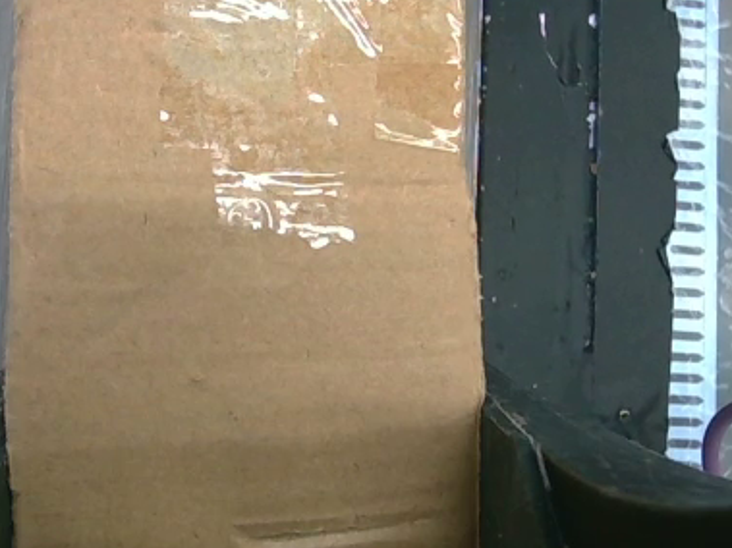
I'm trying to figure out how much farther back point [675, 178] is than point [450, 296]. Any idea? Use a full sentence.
The front-to-back separation from point [450, 296] back to point [675, 178] is 30.7 cm.
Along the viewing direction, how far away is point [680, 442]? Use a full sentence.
Point [680, 442] sits 40.3 cm from the camera.
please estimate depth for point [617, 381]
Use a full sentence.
In this image, the depth of point [617, 381] is roughly 39.6 cm.
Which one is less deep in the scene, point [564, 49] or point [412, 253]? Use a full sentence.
Looking at point [564, 49] and point [412, 253], the camera sits closer to point [412, 253].
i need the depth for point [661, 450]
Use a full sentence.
Measured from the camera, point [661, 450] is 39.8 cm away.
